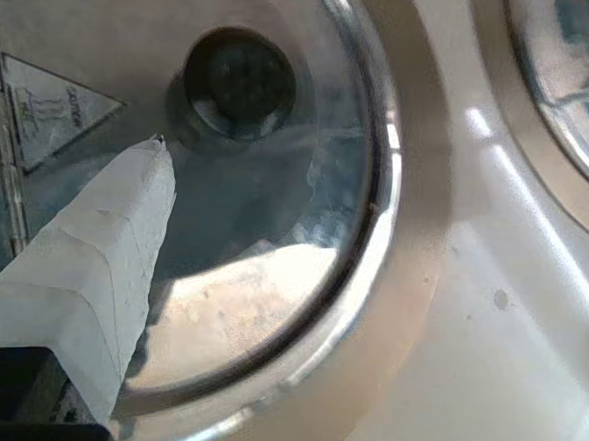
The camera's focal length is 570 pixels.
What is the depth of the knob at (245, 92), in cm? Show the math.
True size ~ 4.9 cm
Opposite edges: (203, 35), (273, 129)
Apparent size = sqrt((273 - 203)**2 + (129 - 35)**2) = 117 px
Depth = focal length * true size / apparent size = 570 * 4.9 / 117 = 23.9 cm
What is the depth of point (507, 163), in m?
0.33
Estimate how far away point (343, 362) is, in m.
0.24
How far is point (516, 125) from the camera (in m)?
0.34
